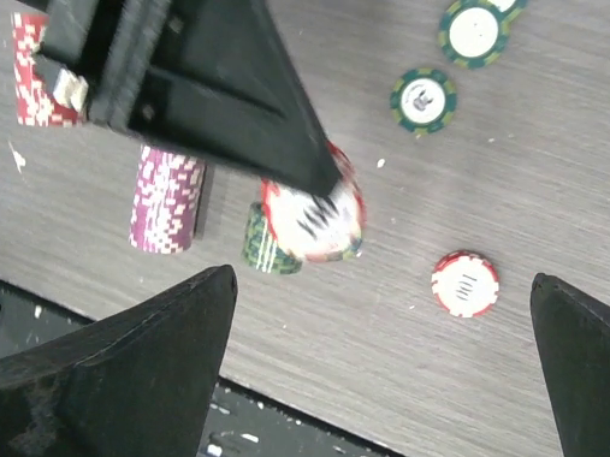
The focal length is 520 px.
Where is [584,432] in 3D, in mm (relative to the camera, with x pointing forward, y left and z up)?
(101, -58, -43)

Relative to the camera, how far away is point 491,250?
1.034ft

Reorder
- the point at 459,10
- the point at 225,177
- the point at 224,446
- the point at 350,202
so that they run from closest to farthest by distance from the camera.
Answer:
the point at 350,202
the point at 459,10
the point at 225,177
the point at 224,446

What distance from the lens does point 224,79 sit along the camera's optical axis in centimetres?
18.3

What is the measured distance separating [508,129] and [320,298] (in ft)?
0.550

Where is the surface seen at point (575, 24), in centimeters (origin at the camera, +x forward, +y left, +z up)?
(27.4, -15.3, 11.7)

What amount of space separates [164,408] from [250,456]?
326 mm

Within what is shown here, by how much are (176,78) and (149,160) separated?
6.96 inches

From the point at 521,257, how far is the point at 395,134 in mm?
111

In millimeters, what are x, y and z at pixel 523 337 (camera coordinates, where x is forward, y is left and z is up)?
(318, -141, -71)

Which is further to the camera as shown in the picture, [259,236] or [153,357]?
[259,236]

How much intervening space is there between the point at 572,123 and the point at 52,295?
40.2 centimetres

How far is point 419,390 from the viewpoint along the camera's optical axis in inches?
13.80

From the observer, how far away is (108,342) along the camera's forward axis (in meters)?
0.097

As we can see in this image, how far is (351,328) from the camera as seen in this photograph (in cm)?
35.9

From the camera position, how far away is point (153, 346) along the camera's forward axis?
0.351 ft

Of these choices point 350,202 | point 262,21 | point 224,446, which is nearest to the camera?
point 262,21

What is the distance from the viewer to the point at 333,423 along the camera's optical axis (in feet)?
1.241

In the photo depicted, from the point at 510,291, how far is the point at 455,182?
7.9cm

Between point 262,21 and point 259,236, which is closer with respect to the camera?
point 262,21

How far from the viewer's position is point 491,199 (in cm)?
30.9

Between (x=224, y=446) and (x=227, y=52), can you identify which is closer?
(x=227, y=52)

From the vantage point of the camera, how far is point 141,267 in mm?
408
